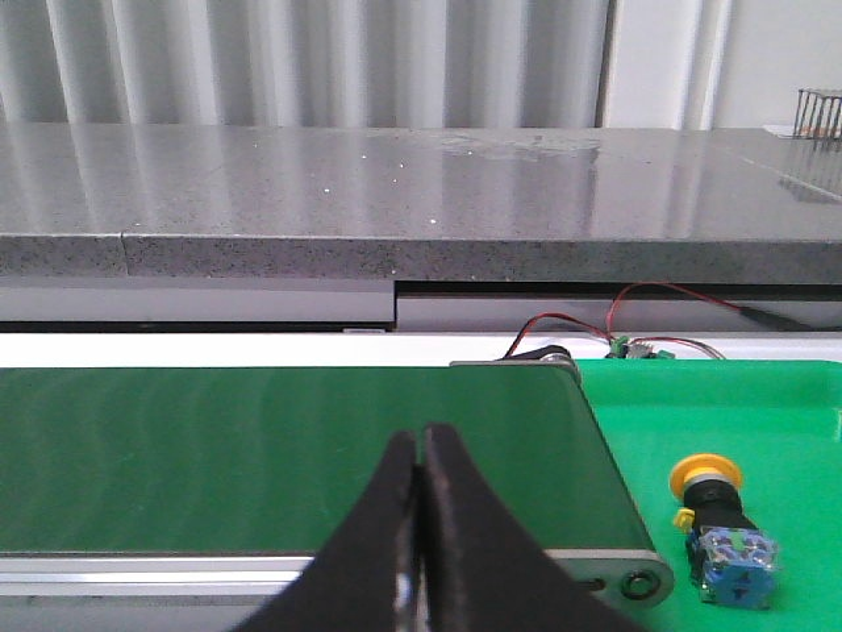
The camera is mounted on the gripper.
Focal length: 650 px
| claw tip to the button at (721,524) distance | 27.4 cm |
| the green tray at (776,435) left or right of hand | Right |
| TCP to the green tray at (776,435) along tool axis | 28.8 cm |
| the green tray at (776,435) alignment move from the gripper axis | Right 24.0 cm, down 17.1 cm |
